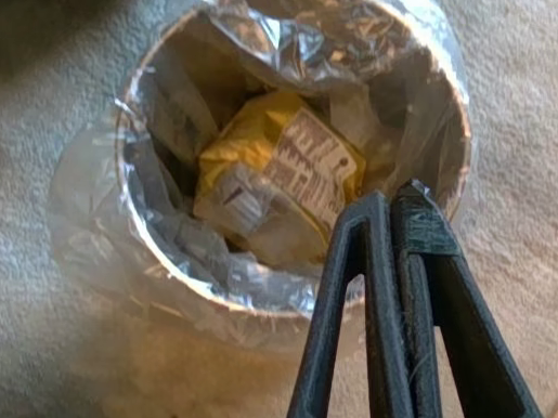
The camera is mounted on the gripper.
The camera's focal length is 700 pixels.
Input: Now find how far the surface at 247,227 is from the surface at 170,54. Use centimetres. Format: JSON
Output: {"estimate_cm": 16}
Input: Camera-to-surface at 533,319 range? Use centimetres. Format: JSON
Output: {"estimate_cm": 68}
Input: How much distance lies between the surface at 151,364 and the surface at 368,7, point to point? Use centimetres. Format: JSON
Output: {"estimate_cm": 42}
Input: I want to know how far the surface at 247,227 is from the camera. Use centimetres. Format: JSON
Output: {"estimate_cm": 53}
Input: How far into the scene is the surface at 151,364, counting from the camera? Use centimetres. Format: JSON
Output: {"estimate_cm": 68}
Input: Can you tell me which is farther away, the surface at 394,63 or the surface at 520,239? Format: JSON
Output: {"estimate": "surface at 520,239"}
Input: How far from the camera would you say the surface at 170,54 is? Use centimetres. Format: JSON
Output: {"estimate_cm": 41}
